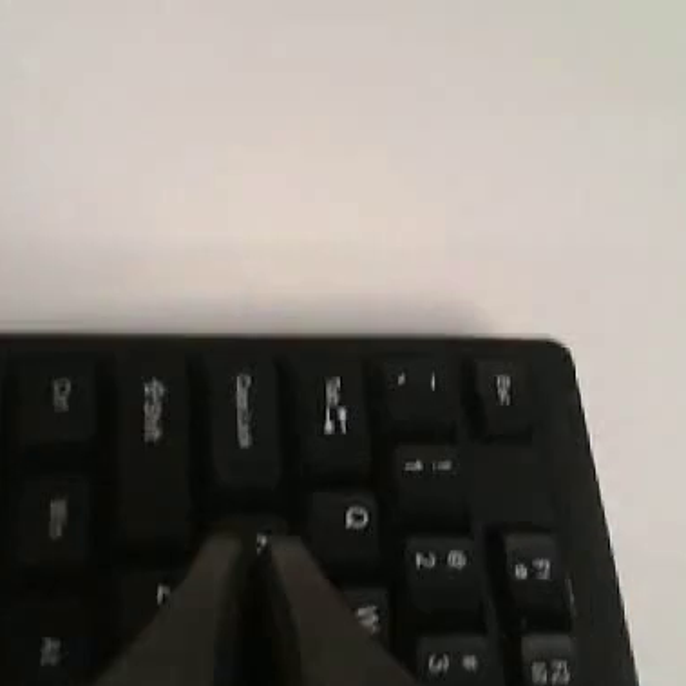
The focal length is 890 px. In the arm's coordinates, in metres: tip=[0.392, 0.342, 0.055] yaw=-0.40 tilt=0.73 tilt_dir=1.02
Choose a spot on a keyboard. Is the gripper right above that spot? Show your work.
Keyboard: at (426, 462)
Going straight down, the gripper lands at: (201, 678)
Gap right in the picture ≈ 0.043 m
Gap up in the picture ≈ 0.041 m
Picture right, in the arm's axes = (cos(yaw), sin(yaw)) = (cos(-0.40), sin(-0.40)) = (0.921, -0.389)
Picture up, in the arm's axes = (-sin(yaw), cos(yaw)) = (0.389, 0.921)
Move = gap right × picture right + gap up × picture up = 0.043 × (0.921, -0.389) + 0.041 × (0.389, 0.921) = (0.056, 0.021) m
Goal = tip + move = (0.392, 0.342) + (0.056, 0.021) = (0.448, 0.363) m
Length of the move = √(0.056² + 0.021²) = 0.060 m
Lined up (within 0.02 m)? 0.060 ≥ 0.02, so no
